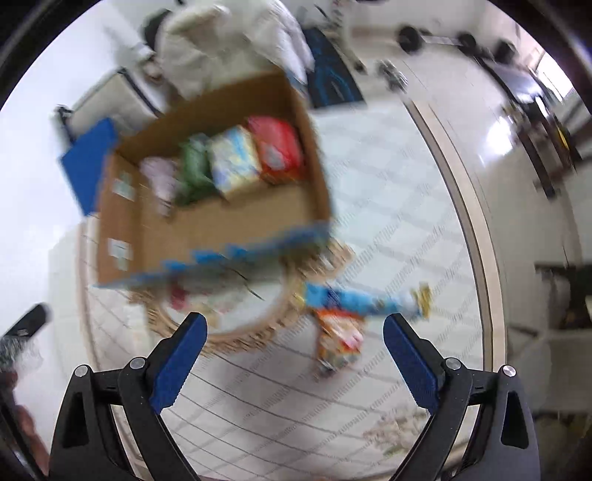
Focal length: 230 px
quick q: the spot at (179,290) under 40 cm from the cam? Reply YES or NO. YES.
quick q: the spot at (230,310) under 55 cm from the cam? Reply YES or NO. YES.
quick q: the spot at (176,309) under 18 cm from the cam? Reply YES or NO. NO.
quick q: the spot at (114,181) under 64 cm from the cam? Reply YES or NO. YES.
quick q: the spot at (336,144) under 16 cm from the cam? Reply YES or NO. NO.
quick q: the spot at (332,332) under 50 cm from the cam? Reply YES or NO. YES.
